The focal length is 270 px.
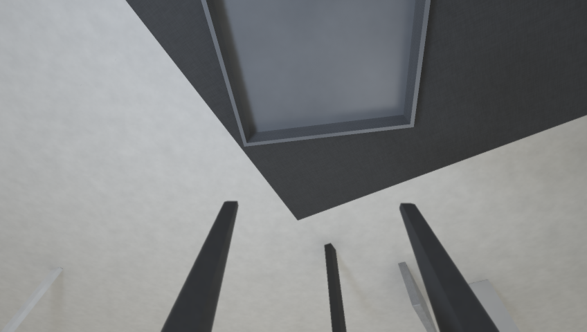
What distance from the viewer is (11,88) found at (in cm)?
119.3

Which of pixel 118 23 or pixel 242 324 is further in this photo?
pixel 242 324

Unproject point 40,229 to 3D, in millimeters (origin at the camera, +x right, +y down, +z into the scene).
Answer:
(-1654, 419, 1759)

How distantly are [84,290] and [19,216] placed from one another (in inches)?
34.50

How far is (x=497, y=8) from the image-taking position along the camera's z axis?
34.9 cm

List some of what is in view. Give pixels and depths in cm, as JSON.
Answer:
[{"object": "tray", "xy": [319, 65], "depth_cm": 39.2}]

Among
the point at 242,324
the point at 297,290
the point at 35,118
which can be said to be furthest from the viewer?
the point at 242,324

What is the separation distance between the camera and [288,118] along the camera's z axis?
1.453ft

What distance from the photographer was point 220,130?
130.0 centimetres

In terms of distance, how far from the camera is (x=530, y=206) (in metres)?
1.562

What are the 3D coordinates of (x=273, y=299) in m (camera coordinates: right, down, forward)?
(-0.170, 1.113, 2.234)

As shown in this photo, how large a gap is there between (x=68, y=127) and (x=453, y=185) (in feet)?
6.557

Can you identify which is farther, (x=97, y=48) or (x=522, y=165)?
(x=522, y=165)

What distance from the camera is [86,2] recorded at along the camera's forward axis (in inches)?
39.11

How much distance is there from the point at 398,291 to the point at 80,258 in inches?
94.15

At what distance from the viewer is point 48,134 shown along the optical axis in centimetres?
133.0

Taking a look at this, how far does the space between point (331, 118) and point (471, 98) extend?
0.713 ft

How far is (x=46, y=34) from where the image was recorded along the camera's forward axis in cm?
106.1
